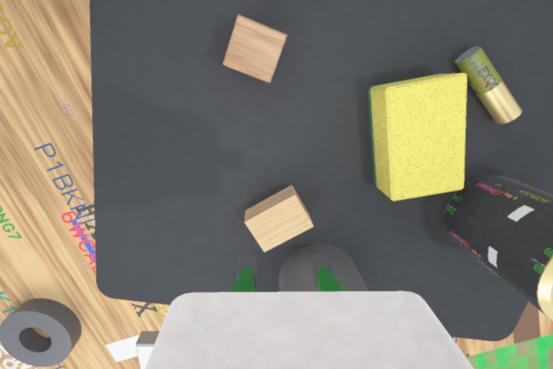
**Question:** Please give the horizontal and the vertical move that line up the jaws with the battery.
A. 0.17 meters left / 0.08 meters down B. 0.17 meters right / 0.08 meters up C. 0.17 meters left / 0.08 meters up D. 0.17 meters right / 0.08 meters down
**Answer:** B. 0.17 meters right / 0.08 meters up

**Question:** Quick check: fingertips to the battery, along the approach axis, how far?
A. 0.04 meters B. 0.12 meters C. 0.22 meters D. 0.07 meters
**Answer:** B. 0.12 meters

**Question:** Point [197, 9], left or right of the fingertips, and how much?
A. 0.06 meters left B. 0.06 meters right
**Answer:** A. 0.06 meters left

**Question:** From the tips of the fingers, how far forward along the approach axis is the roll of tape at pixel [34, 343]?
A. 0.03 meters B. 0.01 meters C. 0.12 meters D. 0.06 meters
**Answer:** C. 0.12 meters

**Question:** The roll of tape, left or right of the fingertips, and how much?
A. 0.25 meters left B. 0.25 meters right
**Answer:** A. 0.25 meters left

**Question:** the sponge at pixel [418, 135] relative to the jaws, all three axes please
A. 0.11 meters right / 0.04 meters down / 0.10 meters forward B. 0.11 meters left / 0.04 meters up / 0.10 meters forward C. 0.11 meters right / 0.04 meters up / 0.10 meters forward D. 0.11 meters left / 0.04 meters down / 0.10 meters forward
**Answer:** C. 0.11 meters right / 0.04 meters up / 0.10 meters forward

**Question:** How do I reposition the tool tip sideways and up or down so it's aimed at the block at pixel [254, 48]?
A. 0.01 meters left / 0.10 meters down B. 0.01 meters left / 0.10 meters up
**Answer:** B. 0.01 meters left / 0.10 meters up

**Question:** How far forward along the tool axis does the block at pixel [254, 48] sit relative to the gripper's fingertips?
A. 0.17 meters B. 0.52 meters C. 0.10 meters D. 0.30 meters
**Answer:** C. 0.10 meters

